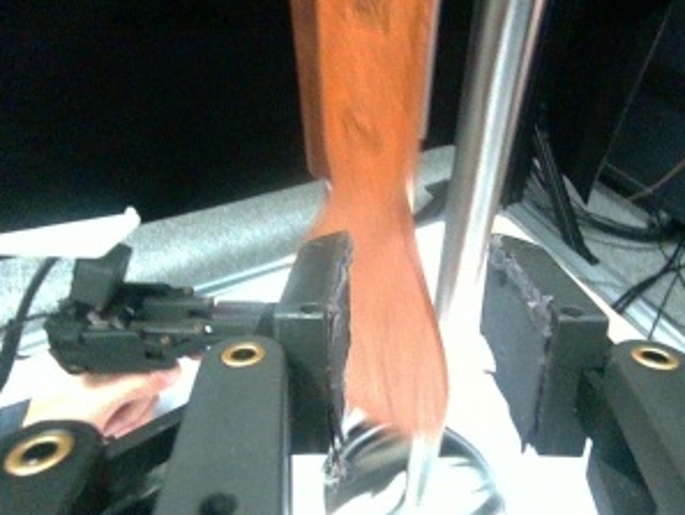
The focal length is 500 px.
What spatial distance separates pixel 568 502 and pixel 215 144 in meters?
1.14

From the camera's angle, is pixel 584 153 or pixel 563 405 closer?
pixel 563 405

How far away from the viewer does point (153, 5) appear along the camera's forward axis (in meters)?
1.02

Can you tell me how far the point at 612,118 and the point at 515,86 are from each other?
4.504ft

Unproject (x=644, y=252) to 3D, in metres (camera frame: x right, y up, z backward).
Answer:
(0.944, 0.014, -1.512)

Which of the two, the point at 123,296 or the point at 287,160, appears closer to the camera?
the point at 123,296

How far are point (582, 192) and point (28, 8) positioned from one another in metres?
1.42

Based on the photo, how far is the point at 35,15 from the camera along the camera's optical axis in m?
0.95

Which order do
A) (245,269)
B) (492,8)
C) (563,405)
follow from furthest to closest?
(245,269)
(492,8)
(563,405)

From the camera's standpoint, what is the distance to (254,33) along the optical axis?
45.34 inches

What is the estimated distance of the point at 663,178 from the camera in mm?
1485

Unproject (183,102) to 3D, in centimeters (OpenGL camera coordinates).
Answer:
(-36.8, 36.0, -118.0)

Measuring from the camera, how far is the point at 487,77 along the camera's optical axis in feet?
0.48

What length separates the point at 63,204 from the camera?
1206 millimetres

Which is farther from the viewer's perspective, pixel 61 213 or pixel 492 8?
pixel 61 213

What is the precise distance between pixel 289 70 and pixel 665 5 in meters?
0.89

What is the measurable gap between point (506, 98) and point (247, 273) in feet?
4.14

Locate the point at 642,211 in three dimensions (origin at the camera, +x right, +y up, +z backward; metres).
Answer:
(1.008, 0.155, -1.626)

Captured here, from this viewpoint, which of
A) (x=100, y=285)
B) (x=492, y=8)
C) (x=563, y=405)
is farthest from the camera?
(x=100, y=285)

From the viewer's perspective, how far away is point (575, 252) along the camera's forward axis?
148.4cm

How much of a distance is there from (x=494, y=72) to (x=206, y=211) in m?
1.47

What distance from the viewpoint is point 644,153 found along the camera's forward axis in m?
1.52

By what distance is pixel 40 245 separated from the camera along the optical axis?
0.30 metres
